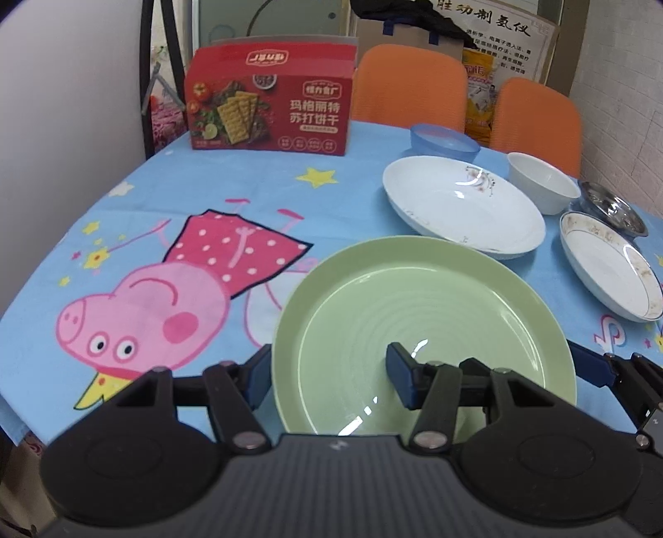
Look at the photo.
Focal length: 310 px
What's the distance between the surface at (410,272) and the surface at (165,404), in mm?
158 mm.
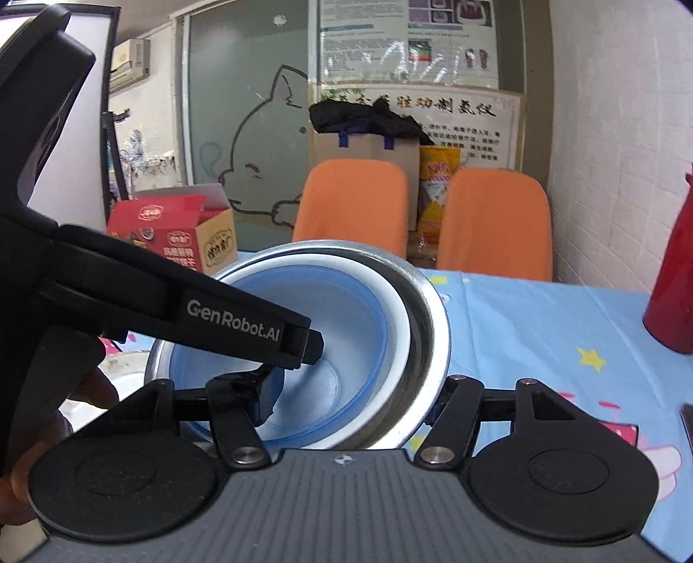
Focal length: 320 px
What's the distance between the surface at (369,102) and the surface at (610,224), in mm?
1055 mm.
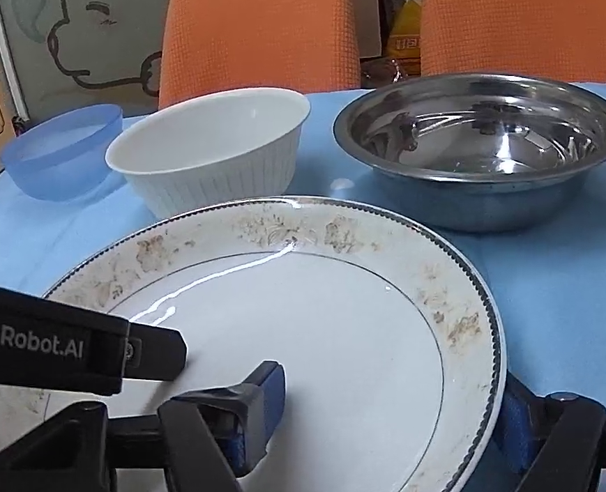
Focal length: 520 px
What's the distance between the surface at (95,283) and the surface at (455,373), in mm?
140 mm.
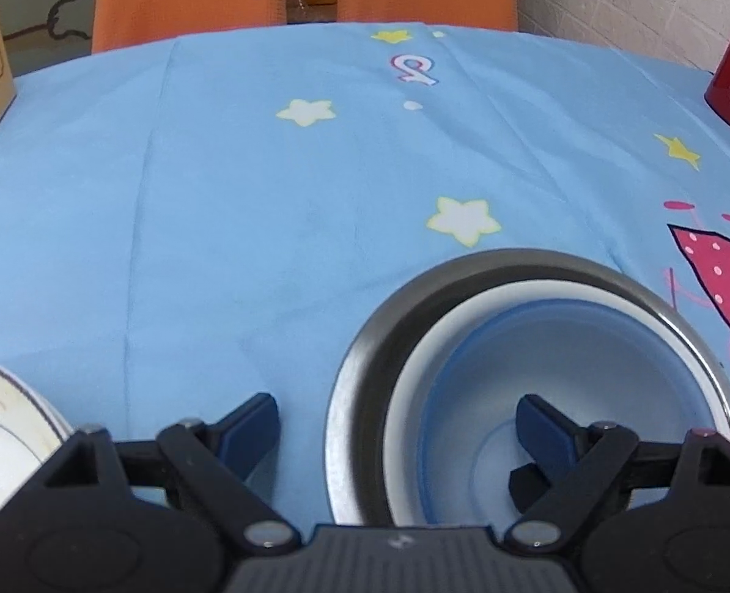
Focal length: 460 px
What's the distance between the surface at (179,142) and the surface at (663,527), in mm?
290 mm.
